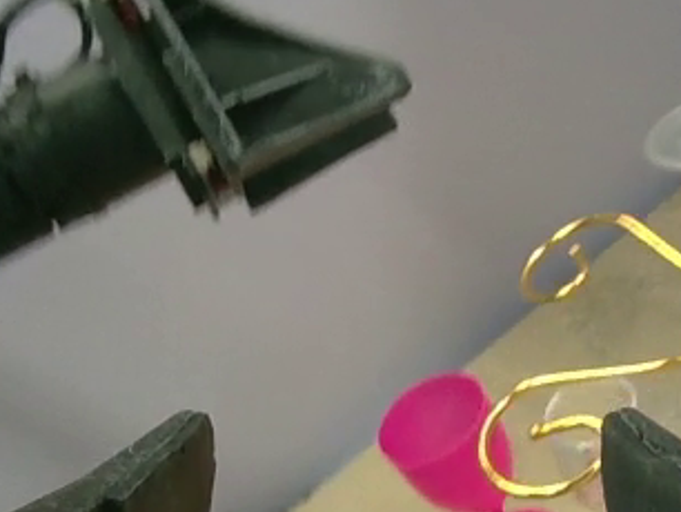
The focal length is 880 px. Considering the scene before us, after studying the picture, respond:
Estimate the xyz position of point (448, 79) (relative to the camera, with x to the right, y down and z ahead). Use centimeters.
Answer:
(10.4, -16.7, 84.3)

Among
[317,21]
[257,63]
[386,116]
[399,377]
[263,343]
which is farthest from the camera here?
[399,377]

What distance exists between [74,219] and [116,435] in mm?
504

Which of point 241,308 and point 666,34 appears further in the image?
point 666,34

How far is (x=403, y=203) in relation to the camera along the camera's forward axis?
864 mm

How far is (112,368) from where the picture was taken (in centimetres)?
80.4

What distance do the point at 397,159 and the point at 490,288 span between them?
0.184 meters

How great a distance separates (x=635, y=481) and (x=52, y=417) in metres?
0.750

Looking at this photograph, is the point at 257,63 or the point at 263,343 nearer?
the point at 257,63

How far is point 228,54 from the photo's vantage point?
1.147 ft

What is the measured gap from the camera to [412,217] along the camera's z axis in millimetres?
871

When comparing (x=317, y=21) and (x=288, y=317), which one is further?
(x=288, y=317)

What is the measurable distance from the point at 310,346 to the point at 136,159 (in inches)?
20.91

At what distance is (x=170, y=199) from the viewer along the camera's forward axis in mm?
777

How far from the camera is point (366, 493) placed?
81.8cm

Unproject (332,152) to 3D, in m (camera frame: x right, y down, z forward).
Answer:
(-0.003, -0.046, 0.406)

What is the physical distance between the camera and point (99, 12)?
34.8cm

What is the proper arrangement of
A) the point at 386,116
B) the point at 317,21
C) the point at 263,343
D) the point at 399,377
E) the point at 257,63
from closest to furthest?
1. the point at 257,63
2. the point at 386,116
3. the point at 317,21
4. the point at 263,343
5. the point at 399,377

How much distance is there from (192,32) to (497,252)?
2.029 feet

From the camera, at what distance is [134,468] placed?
0.113 metres

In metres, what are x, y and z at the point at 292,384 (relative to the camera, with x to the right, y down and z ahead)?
(-0.047, 0.129, 0.875)

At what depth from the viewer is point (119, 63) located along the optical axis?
34.4 centimetres

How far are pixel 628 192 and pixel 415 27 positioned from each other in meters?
0.323
